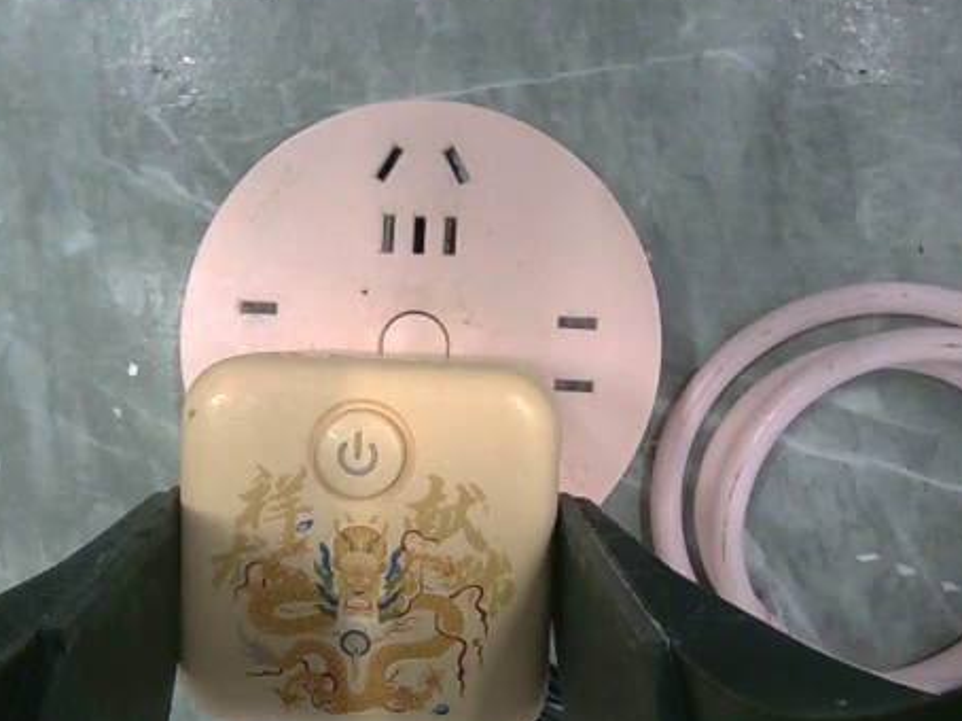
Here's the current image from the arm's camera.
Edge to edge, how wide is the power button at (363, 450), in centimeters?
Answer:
1.3 cm
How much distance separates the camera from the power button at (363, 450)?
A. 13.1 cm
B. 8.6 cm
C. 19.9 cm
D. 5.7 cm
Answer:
A
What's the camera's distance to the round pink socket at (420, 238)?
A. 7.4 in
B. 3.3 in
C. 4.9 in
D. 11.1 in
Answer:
A
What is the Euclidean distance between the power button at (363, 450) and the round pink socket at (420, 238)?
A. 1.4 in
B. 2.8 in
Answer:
B
